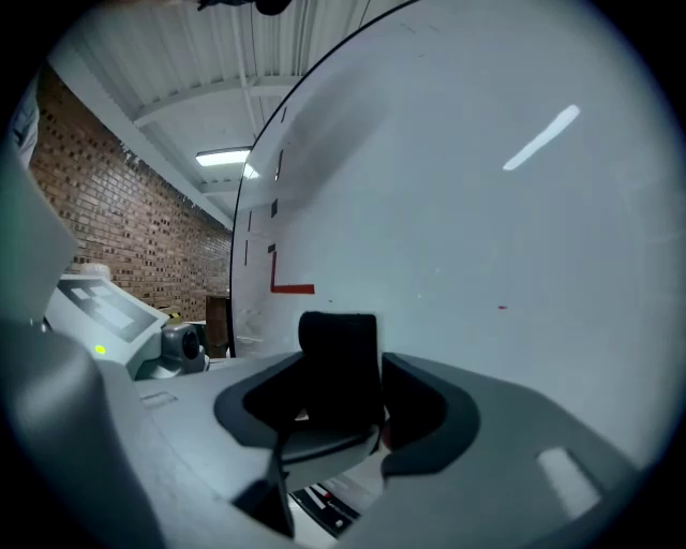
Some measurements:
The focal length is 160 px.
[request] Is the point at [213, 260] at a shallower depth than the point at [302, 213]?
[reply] no
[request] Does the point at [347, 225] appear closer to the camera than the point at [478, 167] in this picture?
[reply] no
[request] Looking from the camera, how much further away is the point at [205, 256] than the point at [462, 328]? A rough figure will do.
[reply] 2.27 meters
